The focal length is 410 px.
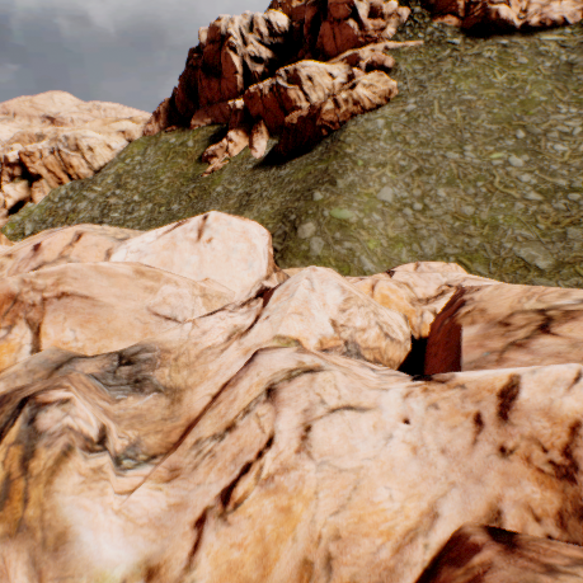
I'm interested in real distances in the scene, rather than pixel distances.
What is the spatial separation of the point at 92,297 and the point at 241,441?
5565 mm

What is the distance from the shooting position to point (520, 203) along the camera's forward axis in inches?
1049

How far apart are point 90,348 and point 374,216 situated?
2168cm

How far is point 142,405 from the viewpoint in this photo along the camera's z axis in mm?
8058

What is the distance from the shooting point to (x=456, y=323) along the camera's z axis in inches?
413

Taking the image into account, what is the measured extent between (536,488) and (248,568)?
11.7ft

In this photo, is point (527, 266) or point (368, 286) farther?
point (527, 266)

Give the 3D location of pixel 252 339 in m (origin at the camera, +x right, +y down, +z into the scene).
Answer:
(-0.97, 1.15, 9.53)

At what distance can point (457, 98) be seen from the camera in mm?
35020

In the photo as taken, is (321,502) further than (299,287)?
No

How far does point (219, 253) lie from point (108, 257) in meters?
3.77

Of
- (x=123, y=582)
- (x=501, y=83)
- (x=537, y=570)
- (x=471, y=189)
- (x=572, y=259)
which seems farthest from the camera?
(x=501, y=83)

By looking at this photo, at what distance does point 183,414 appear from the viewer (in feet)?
26.0

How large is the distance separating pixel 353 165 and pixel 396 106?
9378 mm

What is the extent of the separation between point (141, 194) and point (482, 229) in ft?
114

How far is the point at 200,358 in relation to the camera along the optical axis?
941cm

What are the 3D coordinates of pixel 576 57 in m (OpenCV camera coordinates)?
(23.18, -19.22, 36.09)

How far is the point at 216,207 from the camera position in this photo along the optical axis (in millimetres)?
35856

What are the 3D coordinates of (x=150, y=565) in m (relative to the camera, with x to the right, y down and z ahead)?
(-1.93, 3.72, 5.29)

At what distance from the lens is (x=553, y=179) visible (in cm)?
2734

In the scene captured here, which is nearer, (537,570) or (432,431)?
(537,570)

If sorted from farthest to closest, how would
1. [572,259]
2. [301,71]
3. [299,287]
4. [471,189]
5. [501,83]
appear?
[301,71] > [501,83] > [471,189] > [572,259] > [299,287]

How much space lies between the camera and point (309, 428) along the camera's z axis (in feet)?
20.5
